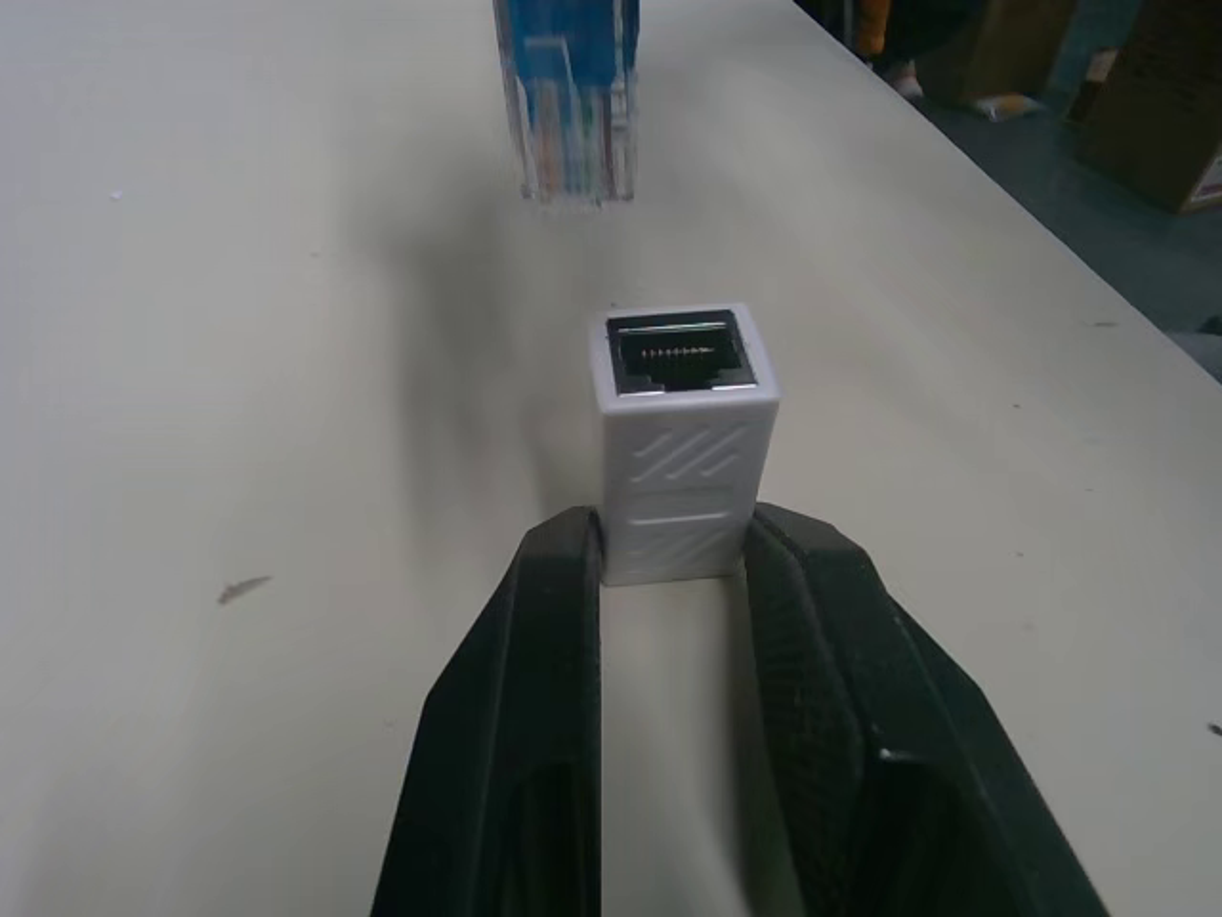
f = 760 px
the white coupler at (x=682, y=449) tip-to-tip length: 3.6 cm.
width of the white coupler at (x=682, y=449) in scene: 1.9 cm.
